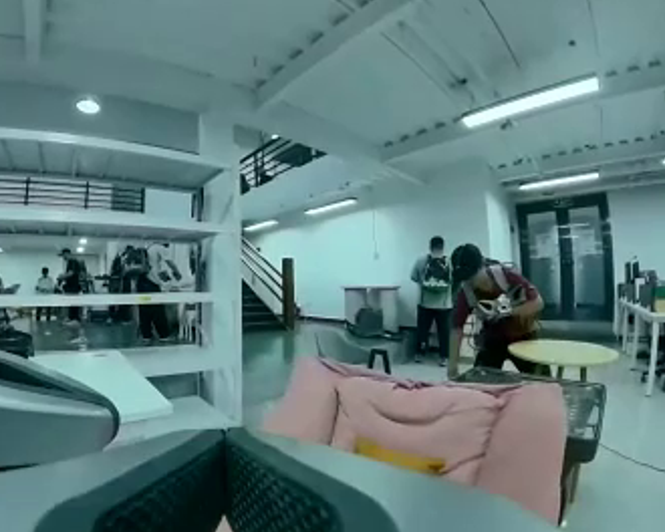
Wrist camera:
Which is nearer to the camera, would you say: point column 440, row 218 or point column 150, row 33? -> Point column 150, row 33
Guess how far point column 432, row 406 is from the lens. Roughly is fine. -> 2 feet
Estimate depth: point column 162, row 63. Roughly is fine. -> 7 feet
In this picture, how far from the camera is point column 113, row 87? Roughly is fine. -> 6 feet
